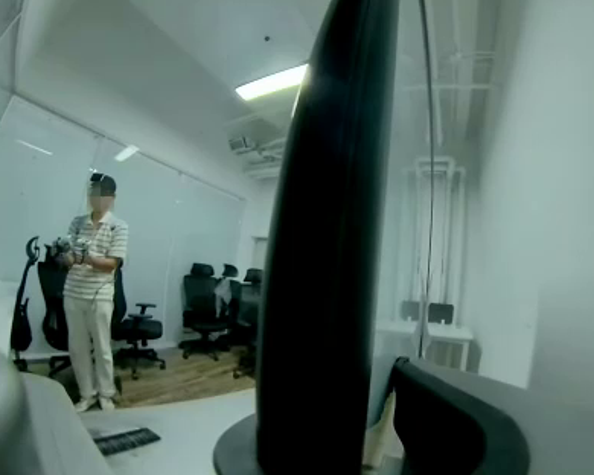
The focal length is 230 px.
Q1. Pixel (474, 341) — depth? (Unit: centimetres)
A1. 184.0 centimetres.

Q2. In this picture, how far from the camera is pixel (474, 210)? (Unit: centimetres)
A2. 224.8 centimetres.

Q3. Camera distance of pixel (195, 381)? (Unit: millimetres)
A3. 2224 millimetres.

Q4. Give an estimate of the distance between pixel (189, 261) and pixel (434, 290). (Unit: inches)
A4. 132.0 inches.

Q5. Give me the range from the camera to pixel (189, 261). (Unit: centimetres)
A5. 339.7 centimetres.

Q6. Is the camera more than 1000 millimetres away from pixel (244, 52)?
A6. Yes.

